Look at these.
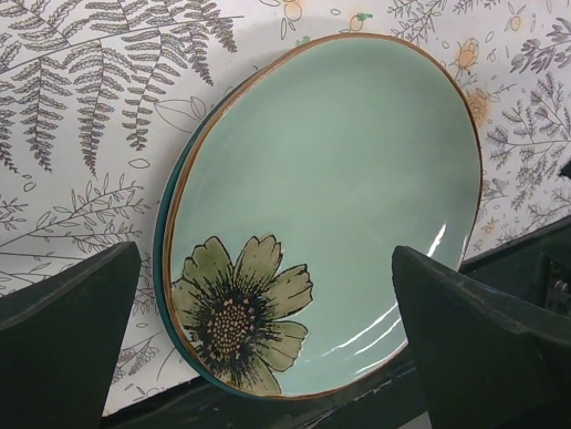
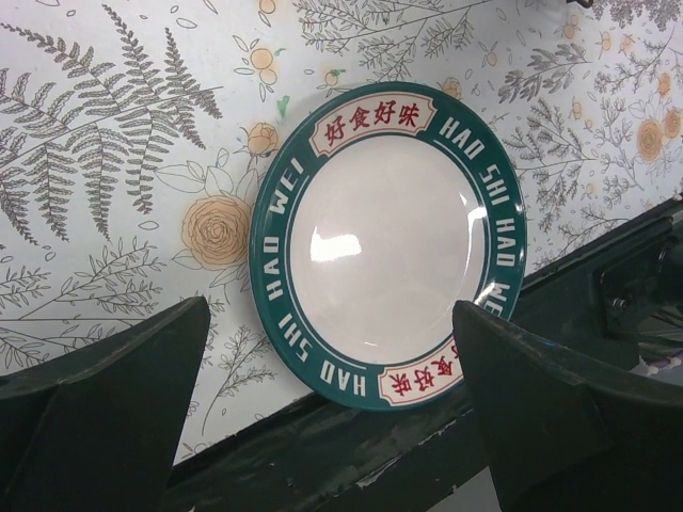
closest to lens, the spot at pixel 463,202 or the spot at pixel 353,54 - The spot at pixel 353,54
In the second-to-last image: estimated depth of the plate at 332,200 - 24 cm
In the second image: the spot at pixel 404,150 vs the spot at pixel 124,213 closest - The spot at pixel 124,213
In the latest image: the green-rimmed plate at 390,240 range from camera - 28 cm
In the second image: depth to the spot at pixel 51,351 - 20 cm
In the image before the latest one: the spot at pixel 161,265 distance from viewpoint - 19 cm
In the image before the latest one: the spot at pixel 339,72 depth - 21 cm
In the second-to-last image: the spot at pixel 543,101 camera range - 33 cm
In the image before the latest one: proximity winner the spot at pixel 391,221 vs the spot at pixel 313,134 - The spot at pixel 313,134
